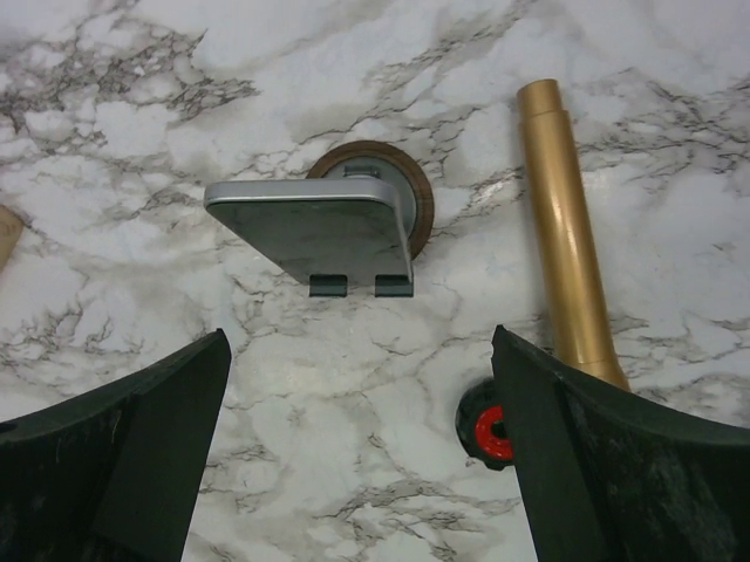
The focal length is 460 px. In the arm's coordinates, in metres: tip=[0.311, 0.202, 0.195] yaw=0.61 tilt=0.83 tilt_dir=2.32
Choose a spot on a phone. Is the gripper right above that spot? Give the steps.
Phone: pixel (311, 240)
Where the gripper would land: (407, 299)
Error right in the picture: about -0.032 m
Error up in the picture: about 0.036 m
Picture right, in the arm's axes = (cos(yaw), sin(yaw)) = (cos(0.61), sin(0.61)) = (0.820, 0.573)
Picture up, in the arm's axes = (-sin(yaw), cos(yaw)) = (-0.573, 0.820)
Move = error right * picture right + error up * picture up = -0.032 * (0.820, 0.573) + 0.036 * (-0.573, 0.820) = (-0.047, 0.011) m
Goal = tip + move = (0.311, 0.202) + (-0.047, 0.011) = (0.264, 0.213) m
Distance to move = sqrt((-0.047)^2 + 0.011^2) = 0.048 m
Lined up (within 0.02 m)? 0.048 >= 0.02, so no
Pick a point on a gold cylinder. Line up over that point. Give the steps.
Gold cylinder: pixel (565, 221)
Where the gripper would land: (407, 299)
Error right in the picture: about 0.098 m
Error up in the picture: about 0.049 m
Picture right, in the arm's axes = (cos(yaw), sin(yaw)) = (cos(0.61), sin(0.61)) = (0.820, 0.573)
Picture up, in the arm's axes = (-sin(yaw), cos(yaw)) = (-0.573, 0.820)
Move = error right * picture right + error up * picture up = 0.098 * (0.820, 0.573) + 0.049 * (-0.573, 0.820) = (0.052, 0.096) m
Goal = tip + move = (0.311, 0.202) + (0.052, 0.096) = (0.363, 0.298) m
Distance to move = sqrt(0.052^2 + 0.096^2) = 0.109 m
Lined up before the move (within 0.02 m)? 0.109 >= 0.02, so no
